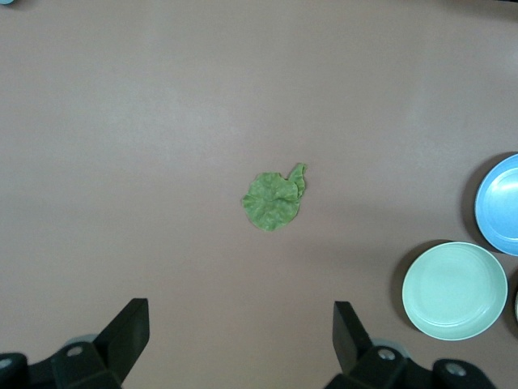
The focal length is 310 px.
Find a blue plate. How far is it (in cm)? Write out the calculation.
Location: (497, 196)
Endpoints: (496, 165), (496, 248)
Size in pixels = 248 − 165 = 83 px
Actual size ≈ 15.7 cm
Distance = focal length × actual size ÷ size in pixels = 310 × 15.7 ÷ 83 = 58.6 cm
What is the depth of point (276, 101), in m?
0.596
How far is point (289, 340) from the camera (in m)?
0.647
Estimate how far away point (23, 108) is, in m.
0.614
